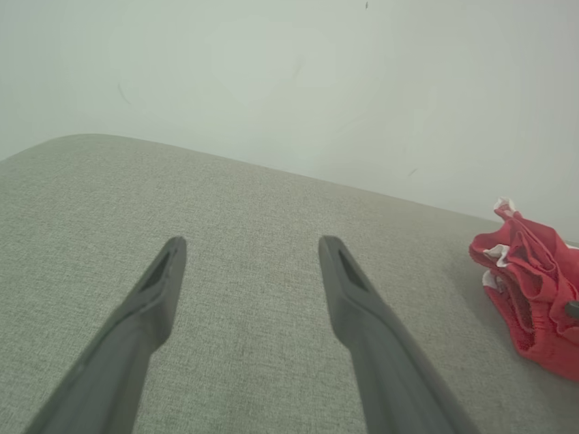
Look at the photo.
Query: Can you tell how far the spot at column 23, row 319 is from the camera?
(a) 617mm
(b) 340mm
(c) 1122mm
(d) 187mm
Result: (d) 187mm
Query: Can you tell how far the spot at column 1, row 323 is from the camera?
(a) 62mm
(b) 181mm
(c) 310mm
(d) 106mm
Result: (b) 181mm
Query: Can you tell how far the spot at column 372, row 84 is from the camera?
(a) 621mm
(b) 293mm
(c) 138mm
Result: (a) 621mm
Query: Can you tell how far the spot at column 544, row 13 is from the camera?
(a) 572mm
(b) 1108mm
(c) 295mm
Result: (a) 572mm
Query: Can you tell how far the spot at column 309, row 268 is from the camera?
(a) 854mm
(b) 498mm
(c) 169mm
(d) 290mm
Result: (d) 290mm
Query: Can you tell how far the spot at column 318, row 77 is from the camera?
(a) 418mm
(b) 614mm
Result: (b) 614mm
